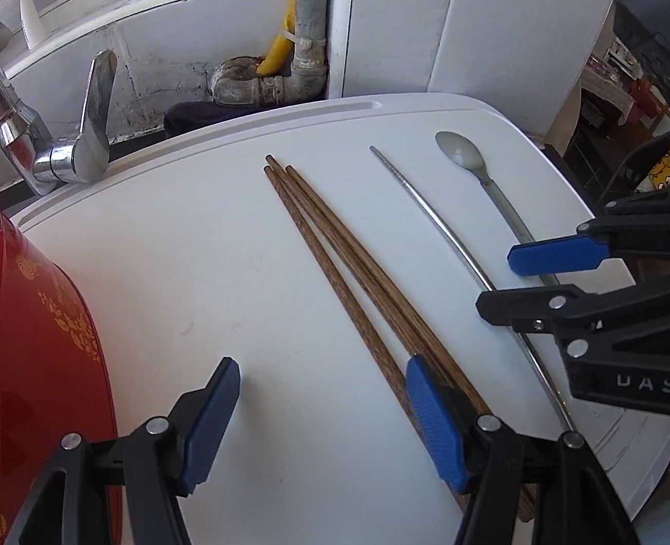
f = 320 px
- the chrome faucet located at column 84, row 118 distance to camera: 15.1 centimetres
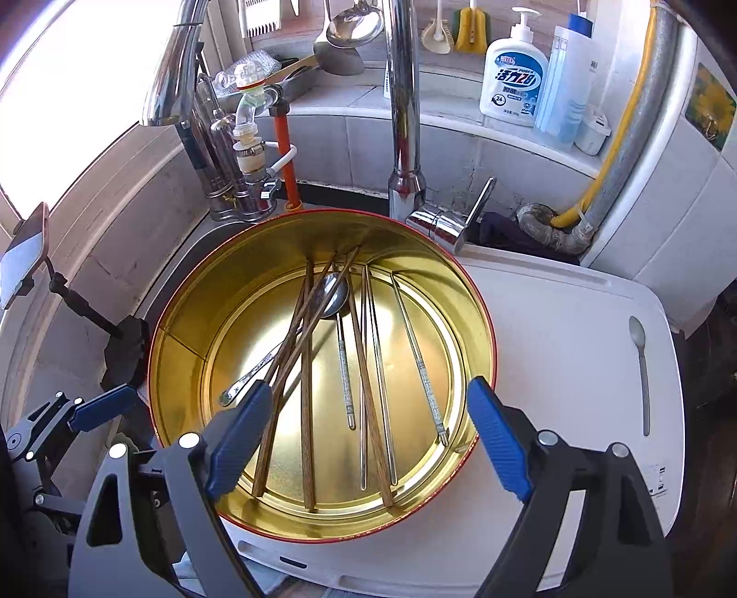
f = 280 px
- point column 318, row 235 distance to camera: 28.1 centimetres
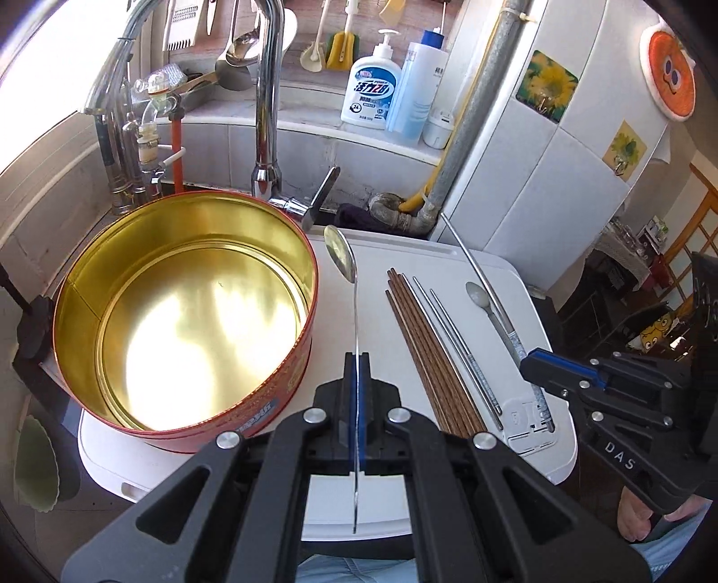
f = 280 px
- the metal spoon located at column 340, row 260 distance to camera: 17.7 centimetres
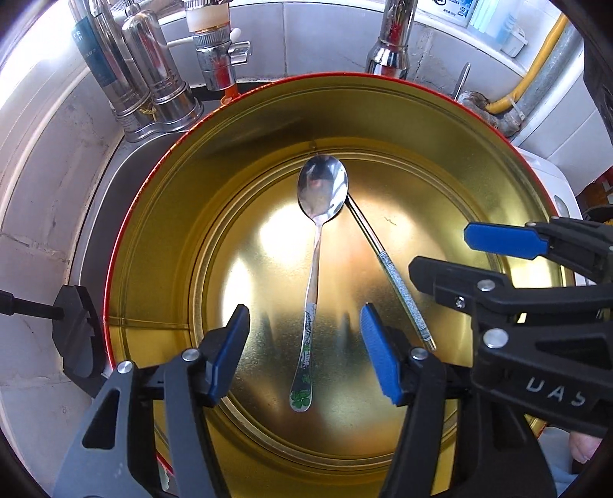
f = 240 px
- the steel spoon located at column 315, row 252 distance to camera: 16.6 centimetres
